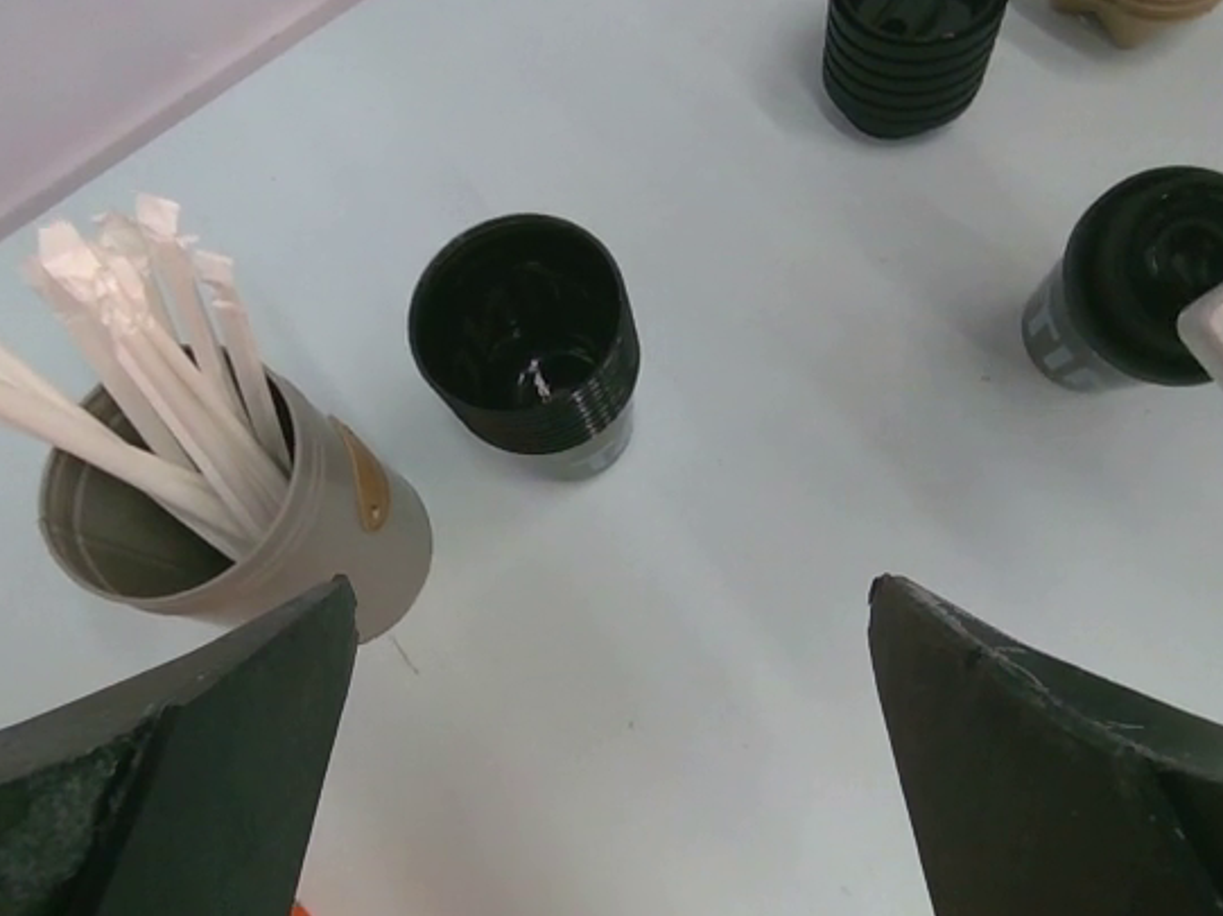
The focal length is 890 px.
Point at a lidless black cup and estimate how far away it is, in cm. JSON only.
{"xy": [523, 324], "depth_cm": 42.1}
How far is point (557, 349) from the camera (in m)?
0.44
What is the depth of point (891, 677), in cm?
13.7
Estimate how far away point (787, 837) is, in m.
0.42
